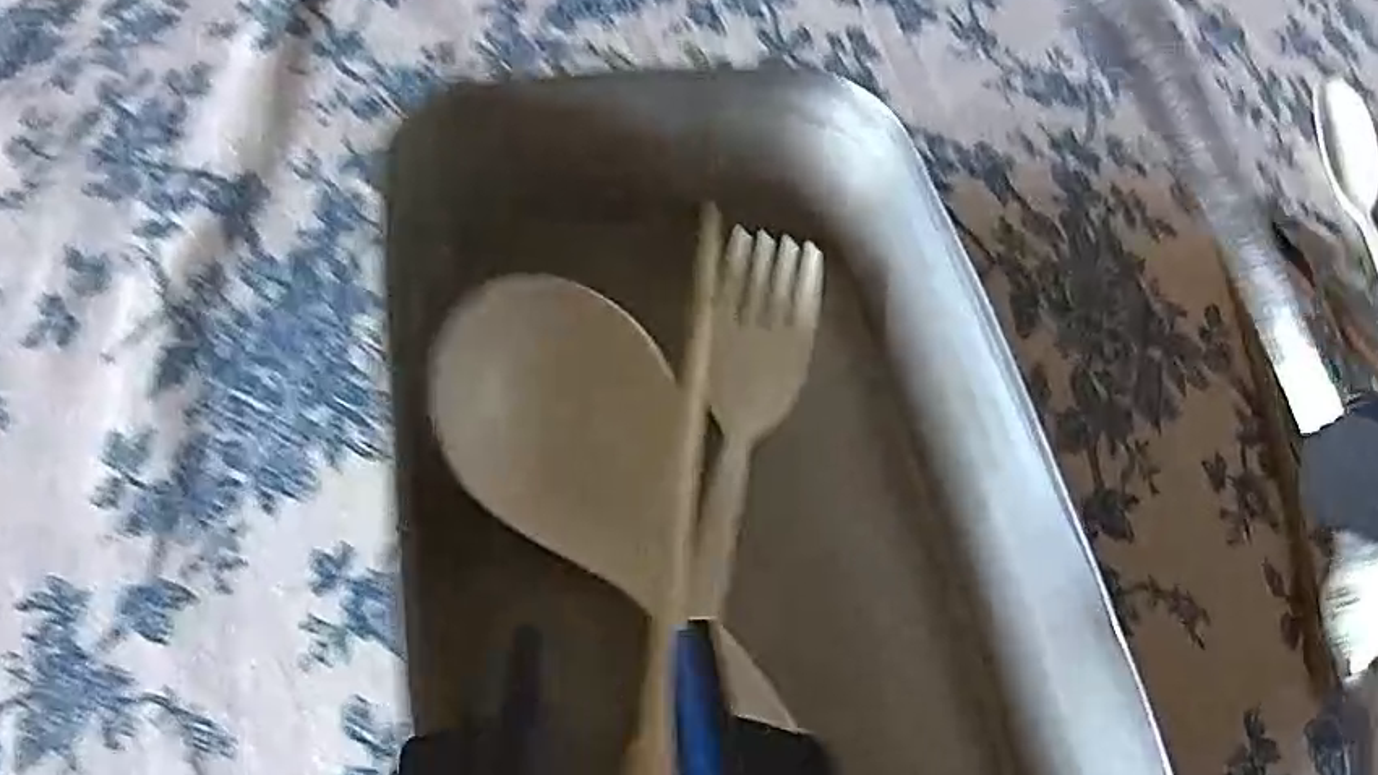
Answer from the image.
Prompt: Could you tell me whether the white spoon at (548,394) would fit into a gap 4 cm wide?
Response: nope

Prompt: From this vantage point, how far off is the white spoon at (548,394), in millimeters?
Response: 203

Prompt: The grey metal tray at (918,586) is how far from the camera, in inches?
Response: 8.4

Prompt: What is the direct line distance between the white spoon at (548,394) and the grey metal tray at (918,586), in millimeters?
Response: 92

